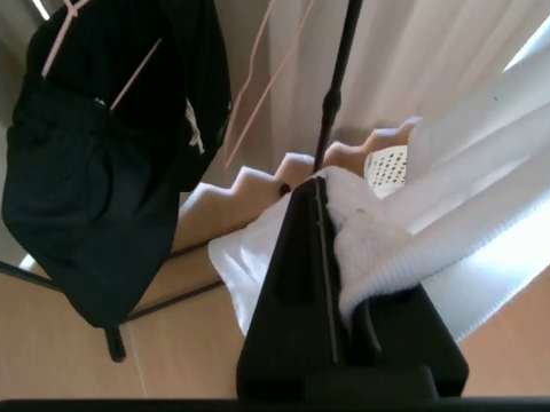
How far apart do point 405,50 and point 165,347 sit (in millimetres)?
1260

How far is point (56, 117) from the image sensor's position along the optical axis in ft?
1.405

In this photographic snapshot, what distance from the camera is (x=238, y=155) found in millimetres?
1365

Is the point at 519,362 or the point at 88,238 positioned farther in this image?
the point at 519,362

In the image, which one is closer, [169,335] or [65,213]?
[65,213]

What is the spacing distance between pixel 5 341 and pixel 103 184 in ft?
3.932

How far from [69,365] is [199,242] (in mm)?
591

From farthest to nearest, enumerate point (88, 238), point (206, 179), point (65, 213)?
point (206, 179) → point (88, 238) → point (65, 213)

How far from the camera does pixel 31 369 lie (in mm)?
1311

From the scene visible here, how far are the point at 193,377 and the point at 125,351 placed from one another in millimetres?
251

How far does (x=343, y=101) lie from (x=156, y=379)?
3.728 ft

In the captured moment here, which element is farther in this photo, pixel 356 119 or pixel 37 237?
pixel 356 119

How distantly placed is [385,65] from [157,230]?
2.874 ft

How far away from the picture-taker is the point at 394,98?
1.383 metres

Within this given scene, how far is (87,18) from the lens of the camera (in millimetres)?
444

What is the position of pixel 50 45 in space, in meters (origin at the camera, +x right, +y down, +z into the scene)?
(-0.228, -0.164, 0.399)

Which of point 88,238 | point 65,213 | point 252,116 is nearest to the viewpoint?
point 65,213

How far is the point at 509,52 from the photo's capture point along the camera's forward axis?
1.349 meters

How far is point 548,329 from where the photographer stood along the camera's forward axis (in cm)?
135.6

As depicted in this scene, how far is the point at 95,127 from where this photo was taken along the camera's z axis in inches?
18.38

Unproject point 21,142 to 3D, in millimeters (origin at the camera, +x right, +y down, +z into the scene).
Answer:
(-270, -68, 420)

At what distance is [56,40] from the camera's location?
15.79 inches

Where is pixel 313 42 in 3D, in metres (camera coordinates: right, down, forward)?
(0.101, -0.431, 0.990)
